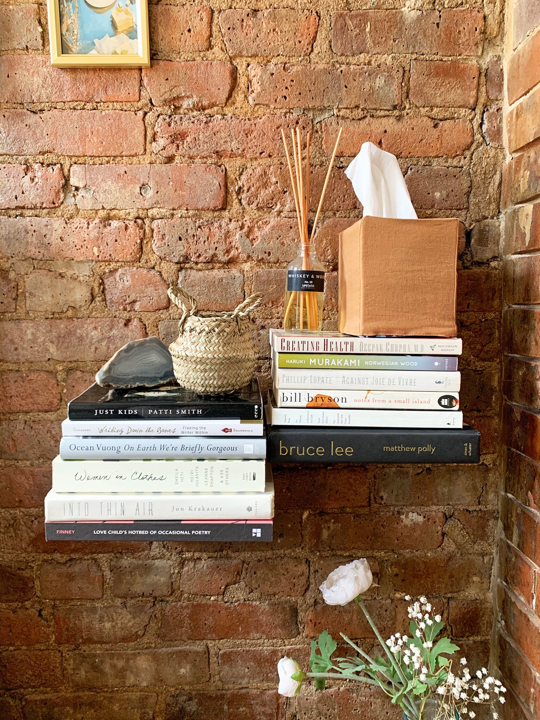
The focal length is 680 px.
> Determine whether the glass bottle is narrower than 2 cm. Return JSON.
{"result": false}
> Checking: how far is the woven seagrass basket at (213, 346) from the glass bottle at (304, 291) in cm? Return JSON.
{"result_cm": 13.8}
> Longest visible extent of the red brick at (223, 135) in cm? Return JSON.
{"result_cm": 19.9}
